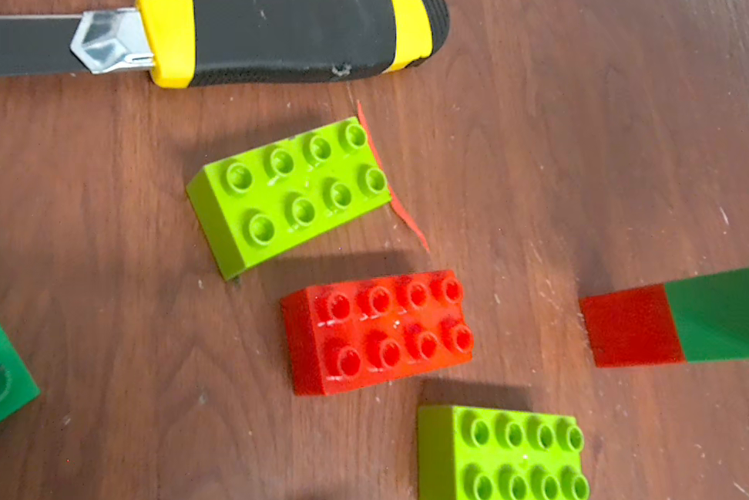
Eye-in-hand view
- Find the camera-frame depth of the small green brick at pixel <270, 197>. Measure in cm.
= 16
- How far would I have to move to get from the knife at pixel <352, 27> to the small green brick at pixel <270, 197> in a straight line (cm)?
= 8
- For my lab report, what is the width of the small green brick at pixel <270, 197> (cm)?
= 3
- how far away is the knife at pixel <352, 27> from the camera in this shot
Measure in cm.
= 20
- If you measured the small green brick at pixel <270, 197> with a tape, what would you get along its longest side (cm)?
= 6
